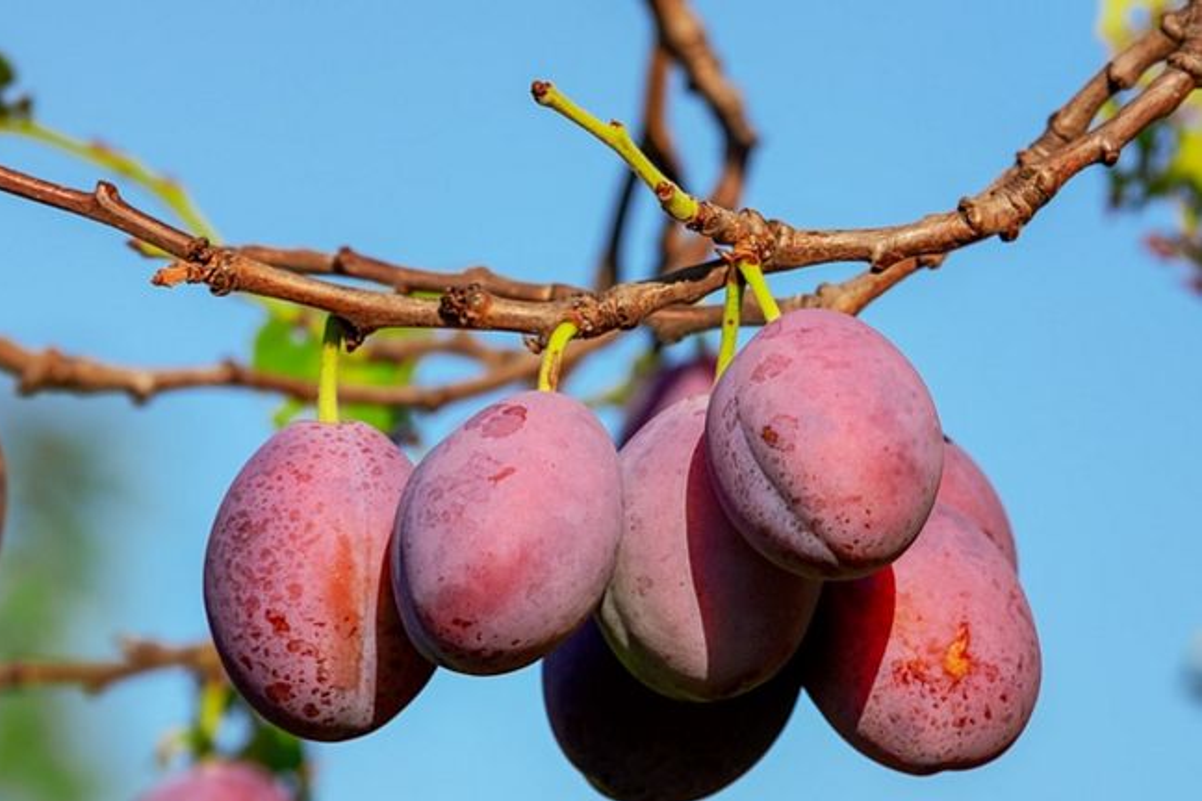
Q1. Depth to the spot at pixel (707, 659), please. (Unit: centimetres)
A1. In this image, the depth of the spot at pixel (707, 659) is roughly 52.2 cm.

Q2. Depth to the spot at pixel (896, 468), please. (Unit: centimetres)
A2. In this image, the depth of the spot at pixel (896, 468) is roughly 50.2 cm.

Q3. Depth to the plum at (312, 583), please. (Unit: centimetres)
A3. In this image, the depth of the plum at (312, 583) is roughly 53.0 cm.

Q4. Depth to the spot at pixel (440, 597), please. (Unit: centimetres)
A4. In this image, the depth of the spot at pixel (440, 597) is roughly 50.8 cm.

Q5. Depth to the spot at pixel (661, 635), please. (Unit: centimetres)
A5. In this image, the depth of the spot at pixel (661, 635) is roughly 52.2 cm.

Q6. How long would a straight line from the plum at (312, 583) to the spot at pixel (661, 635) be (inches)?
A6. Measured in 3D, the distance from the plum at (312, 583) to the spot at pixel (661, 635) is 2.3 in.

